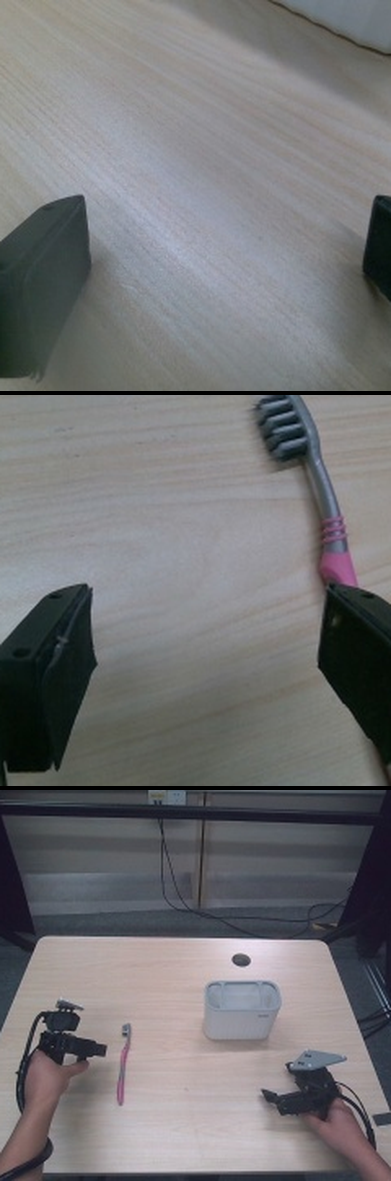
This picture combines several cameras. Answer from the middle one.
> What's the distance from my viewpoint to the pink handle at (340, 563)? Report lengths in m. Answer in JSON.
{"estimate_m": 0.147}
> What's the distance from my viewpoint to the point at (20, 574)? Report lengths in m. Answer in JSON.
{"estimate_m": 0.126}
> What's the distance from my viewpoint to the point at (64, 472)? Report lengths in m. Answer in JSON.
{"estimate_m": 0.135}
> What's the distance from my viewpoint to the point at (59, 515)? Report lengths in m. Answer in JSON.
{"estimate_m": 0.133}
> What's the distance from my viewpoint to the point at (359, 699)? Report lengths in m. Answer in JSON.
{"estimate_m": 0.086}
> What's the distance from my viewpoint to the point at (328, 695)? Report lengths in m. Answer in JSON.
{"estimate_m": 0.149}
